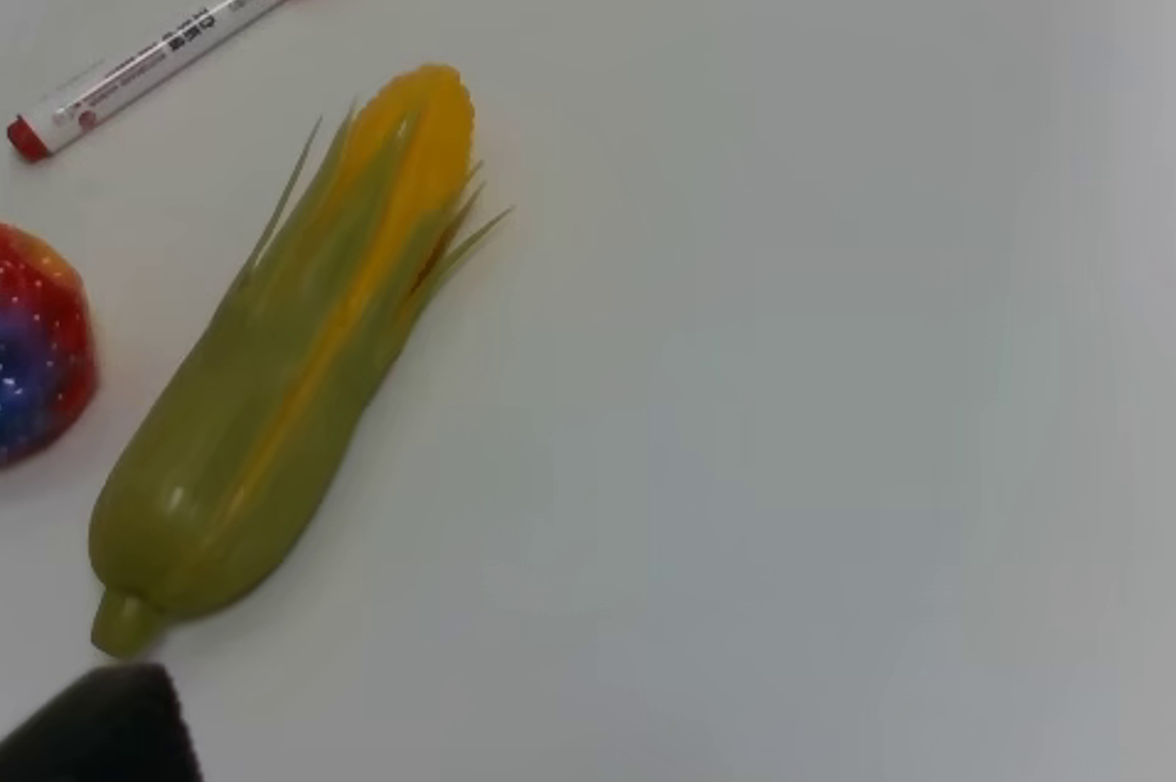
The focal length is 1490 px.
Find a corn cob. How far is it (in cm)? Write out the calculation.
Location: (289, 379)
Opposite edges: (111, 653), (469, 91)
Size in the image = √((469 − 111)² + (653 − 91)²) = 666 px
Physical size ≈ 20.3 cm
Distance = focal length × physical size / size in the image = 1490 × 20.3 / 666 = 45.4 cm
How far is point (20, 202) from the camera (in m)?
0.53
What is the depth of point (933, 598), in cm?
40.8
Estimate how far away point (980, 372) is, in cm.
45.2
